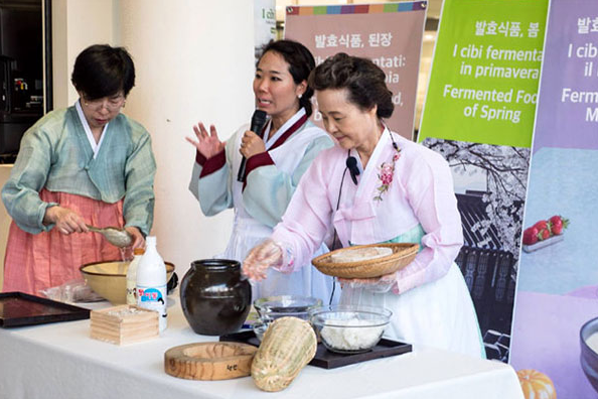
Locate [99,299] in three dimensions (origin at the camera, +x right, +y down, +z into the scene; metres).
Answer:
(-0.59, 0.30, 2.48)

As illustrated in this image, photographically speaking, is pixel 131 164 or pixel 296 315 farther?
pixel 131 164

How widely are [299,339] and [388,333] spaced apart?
2.00 feet

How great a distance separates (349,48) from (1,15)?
1958mm

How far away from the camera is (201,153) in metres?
2.96

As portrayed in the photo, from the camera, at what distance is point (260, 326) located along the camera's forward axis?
6.49 feet

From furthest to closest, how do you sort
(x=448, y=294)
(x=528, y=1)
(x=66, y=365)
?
(x=528, y=1) > (x=448, y=294) > (x=66, y=365)

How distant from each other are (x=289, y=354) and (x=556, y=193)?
6.55ft

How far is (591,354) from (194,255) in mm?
1741

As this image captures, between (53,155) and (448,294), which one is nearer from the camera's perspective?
(448,294)

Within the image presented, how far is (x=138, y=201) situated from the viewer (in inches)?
118

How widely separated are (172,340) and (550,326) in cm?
185

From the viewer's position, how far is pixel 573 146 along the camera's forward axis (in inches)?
130

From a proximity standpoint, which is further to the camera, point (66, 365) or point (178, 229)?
point (178, 229)

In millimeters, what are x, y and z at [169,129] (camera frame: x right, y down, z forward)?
(-586, -317, 3800)

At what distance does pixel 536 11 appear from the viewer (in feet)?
11.2

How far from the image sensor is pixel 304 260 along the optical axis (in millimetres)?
2455

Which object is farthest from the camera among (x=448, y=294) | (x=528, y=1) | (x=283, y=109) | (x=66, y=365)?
(x=528, y=1)

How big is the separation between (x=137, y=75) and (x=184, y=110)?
0.27 m

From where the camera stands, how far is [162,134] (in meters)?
3.81

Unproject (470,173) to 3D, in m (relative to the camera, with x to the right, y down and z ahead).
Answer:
(0.72, -0.11, 3.55)

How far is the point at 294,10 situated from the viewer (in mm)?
4137

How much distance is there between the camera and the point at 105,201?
2.99m
